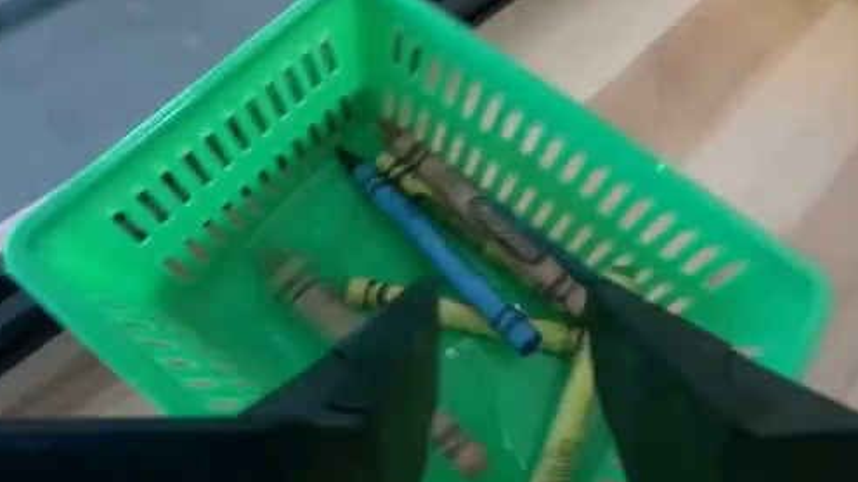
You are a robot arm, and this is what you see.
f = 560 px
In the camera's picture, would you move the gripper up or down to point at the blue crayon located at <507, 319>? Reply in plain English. Per the wrist feed, pointing the jaws at the blue crayon located at <507, 319> needs a move down.
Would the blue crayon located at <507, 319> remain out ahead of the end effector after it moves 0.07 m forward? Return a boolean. False
